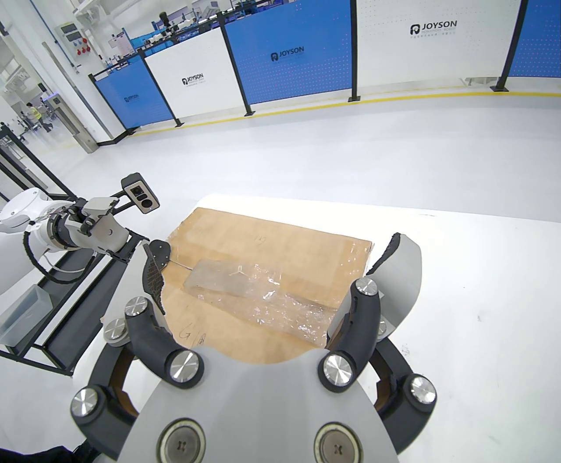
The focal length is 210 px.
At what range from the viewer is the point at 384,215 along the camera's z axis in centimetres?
47.7

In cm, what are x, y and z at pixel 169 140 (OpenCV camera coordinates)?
(-151.9, -133.2, 325.6)

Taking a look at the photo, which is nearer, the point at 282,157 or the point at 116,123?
the point at 282,157

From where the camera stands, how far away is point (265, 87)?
2805 millimetres

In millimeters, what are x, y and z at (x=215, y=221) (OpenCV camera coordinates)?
(-90, -9, 366)

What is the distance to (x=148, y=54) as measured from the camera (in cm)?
300.6

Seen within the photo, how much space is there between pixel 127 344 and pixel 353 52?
3.078 metres

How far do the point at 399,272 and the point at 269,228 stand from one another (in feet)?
0.831

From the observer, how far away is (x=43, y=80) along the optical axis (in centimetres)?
327.2

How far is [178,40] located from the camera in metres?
2.749

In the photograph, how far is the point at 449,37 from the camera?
1797mm

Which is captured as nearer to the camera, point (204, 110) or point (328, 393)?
point (328, 393)

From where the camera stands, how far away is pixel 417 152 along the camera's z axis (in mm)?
1626

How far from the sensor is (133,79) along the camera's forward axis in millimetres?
3396

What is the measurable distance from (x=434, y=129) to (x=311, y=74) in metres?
1.579

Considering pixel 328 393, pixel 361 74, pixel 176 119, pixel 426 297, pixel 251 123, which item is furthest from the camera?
pixel 176 119

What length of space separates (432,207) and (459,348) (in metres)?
1.279

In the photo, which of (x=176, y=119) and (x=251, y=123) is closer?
(x=251, y=123)

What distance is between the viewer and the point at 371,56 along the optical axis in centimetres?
216.4

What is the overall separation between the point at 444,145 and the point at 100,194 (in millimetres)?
3706

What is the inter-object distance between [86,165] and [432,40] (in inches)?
204.25

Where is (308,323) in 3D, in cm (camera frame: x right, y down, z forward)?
(4.3, 10.2, 21.9)

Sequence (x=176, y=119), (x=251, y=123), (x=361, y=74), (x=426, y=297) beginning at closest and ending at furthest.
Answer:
(x=426, y=297), (x=361, y=74), (x=251, y=123), (x=176, y=119)
